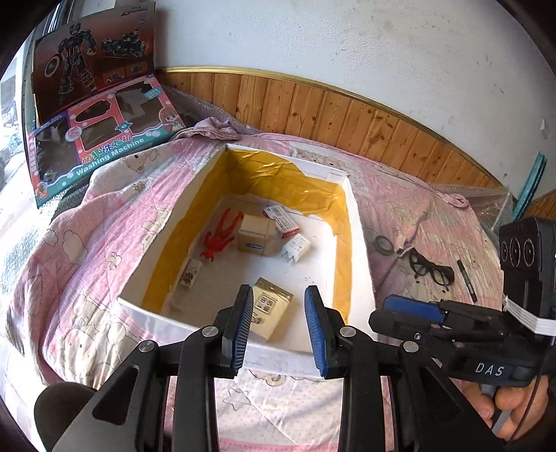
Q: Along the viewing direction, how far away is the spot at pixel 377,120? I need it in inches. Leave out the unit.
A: 23.5
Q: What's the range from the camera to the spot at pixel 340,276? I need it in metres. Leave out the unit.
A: 0.290
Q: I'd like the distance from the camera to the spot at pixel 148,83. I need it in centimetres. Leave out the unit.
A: 46.7
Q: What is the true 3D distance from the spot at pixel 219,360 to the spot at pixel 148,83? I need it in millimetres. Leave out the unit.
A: 779
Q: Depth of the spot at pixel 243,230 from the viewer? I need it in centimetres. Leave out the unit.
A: 31.7
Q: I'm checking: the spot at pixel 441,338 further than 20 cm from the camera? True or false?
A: false
